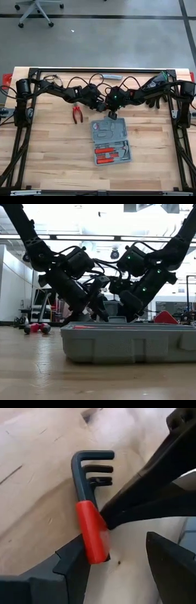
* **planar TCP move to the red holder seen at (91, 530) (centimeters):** left: 1.5, up: 1.5
